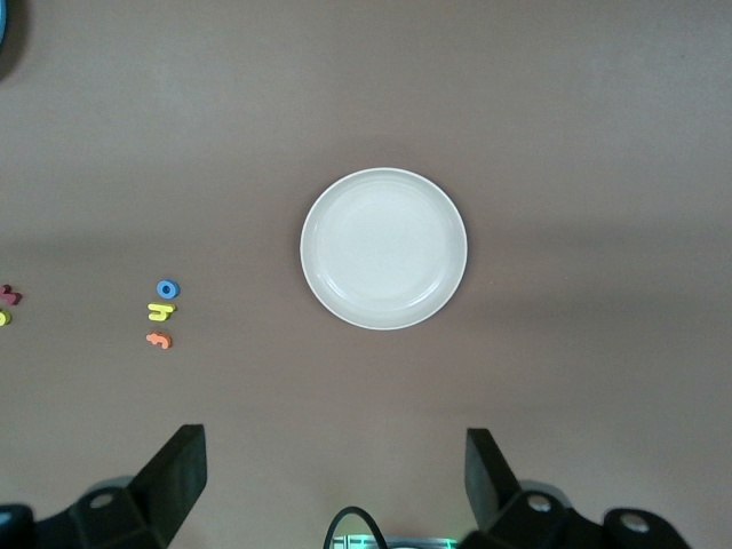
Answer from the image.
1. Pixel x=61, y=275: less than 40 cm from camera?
Nope
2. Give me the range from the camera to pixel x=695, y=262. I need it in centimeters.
The depth is 53.3 cm.
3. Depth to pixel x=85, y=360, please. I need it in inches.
24.5 in from the camera.
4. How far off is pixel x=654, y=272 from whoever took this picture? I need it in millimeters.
Its depth is about 540 mm.
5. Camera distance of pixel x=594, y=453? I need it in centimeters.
It's 62.0 cm away.
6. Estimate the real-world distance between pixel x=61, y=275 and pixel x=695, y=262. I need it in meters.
0.811 m
